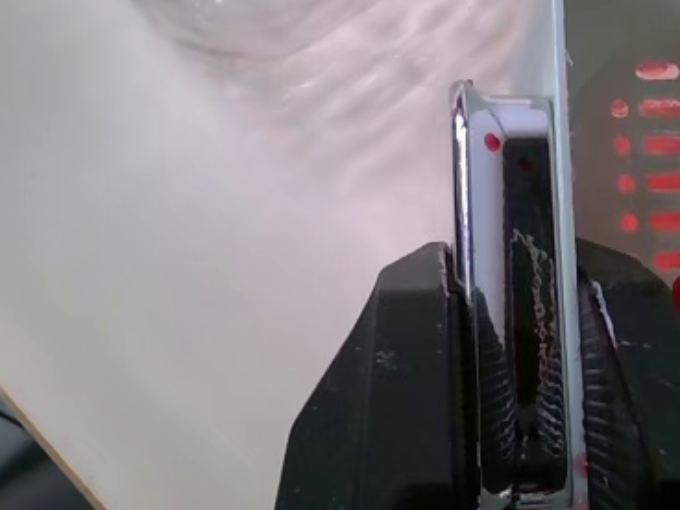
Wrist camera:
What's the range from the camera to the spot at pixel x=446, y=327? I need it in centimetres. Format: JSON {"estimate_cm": 7.0}
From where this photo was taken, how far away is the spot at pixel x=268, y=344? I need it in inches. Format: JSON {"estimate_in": 8.6}
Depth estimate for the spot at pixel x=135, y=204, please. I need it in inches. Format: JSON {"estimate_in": 8.9}
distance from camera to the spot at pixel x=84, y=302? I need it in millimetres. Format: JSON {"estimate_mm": 226}
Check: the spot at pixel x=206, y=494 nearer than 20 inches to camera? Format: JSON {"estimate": true}
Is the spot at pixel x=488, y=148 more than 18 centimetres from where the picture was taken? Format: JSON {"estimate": false}
